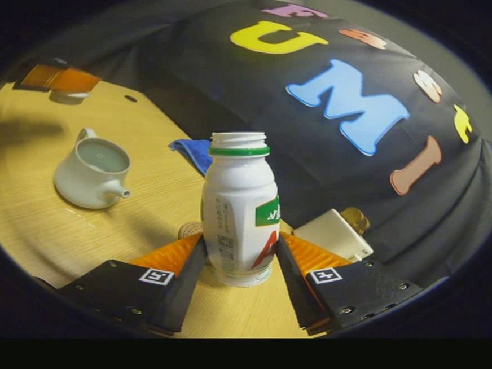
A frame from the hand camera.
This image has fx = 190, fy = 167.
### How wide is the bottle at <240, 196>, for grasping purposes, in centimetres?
5.2

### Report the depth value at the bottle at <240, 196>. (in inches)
4.1

